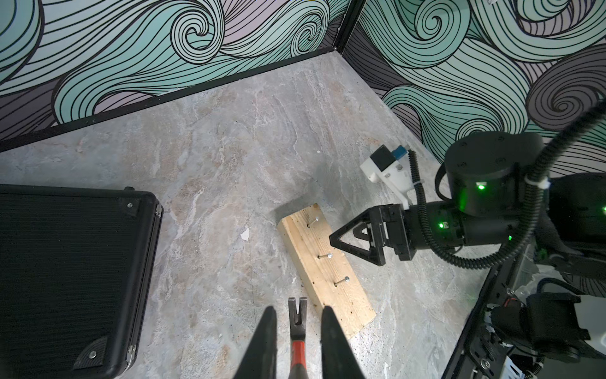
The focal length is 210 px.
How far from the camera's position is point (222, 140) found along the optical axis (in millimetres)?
438

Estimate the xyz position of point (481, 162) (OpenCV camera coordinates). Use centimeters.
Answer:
(17.3, -2.8, 20.1)

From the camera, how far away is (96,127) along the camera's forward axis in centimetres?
37.9

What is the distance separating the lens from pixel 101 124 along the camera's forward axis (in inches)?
15.09

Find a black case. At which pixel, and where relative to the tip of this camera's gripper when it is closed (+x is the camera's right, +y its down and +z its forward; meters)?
(72, 279), offset (-0.267, 0.043, 0.154)

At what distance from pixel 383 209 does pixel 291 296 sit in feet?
0.673

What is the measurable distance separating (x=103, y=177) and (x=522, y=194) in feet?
1.802

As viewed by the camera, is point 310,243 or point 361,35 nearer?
point 310,243

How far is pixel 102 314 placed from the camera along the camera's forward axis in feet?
0.801

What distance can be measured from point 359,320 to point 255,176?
299 millimetres

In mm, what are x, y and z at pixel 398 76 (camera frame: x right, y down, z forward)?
(305, -333, 647)

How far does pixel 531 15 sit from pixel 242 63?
24.52 inches

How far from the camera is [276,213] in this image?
40.8 centimetres

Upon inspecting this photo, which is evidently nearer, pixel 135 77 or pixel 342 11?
pixel 135 77

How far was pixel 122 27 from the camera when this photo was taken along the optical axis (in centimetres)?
34.3

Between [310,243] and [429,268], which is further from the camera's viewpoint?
[429,268]

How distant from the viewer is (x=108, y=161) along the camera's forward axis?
362mm

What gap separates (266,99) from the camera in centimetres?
51.6
